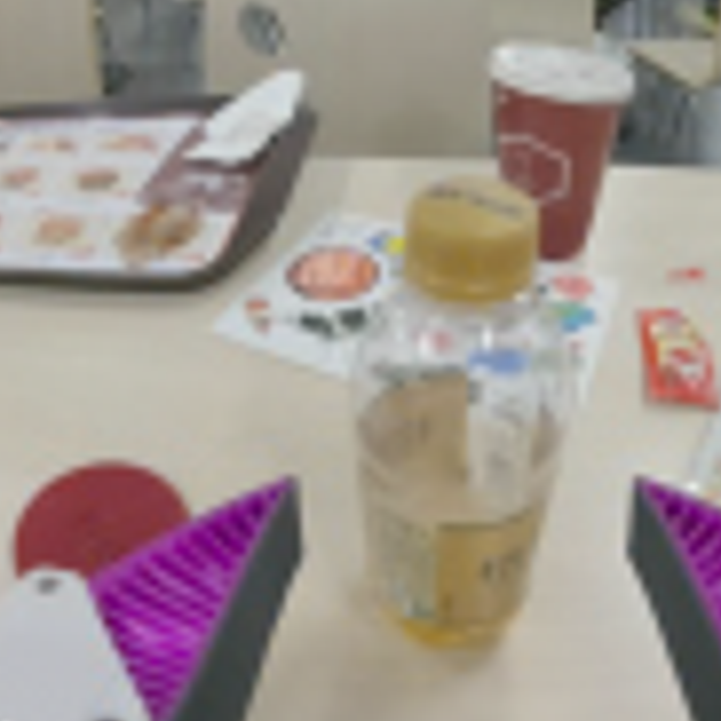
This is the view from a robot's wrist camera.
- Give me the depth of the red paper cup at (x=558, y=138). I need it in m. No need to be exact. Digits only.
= 0.38
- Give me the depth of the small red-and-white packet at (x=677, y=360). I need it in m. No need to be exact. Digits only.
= 0.36
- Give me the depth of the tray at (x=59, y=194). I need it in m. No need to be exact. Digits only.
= 0.53
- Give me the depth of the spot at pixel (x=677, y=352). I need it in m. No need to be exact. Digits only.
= 0.37
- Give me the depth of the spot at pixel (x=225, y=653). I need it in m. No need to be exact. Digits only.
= 0.10
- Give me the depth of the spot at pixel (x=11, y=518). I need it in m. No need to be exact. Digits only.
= 0.30
